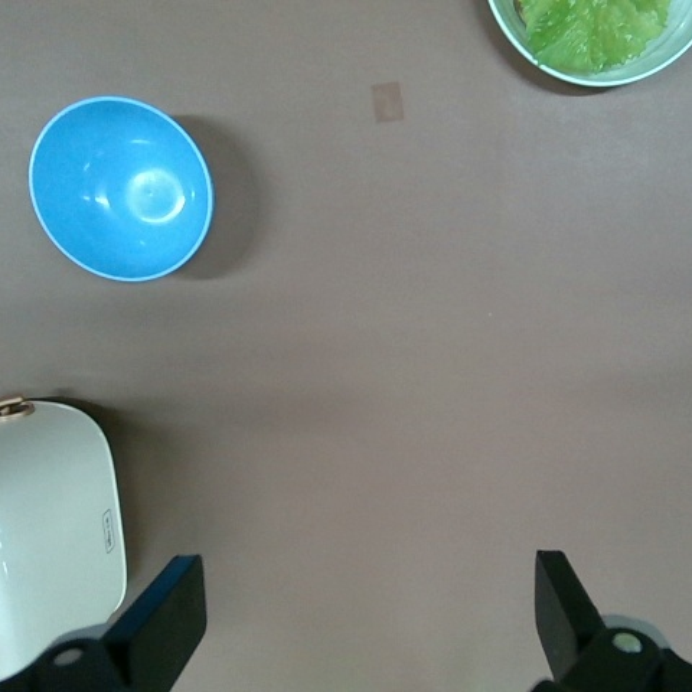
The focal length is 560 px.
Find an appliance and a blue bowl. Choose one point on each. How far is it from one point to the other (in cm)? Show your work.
Appliance: pixel (29, 535), depth: about 39.7 cm
Blue bowl: pixel (120, 189), depth: about 46.1 cm
Gap across the image: about 26.9 cm
Depth gap = 46.1 - 39.7 = 6.4 cm
Straight-line distance = sqrt(gap across the image^2 + depth gap^2) = sqrt(26.9^2 + 6.4^2) = 27.7 cm
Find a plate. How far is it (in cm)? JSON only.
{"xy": [599, 78], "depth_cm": 44.7}
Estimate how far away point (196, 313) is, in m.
0.500
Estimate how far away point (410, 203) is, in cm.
48.2
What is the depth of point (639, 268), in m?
0.503
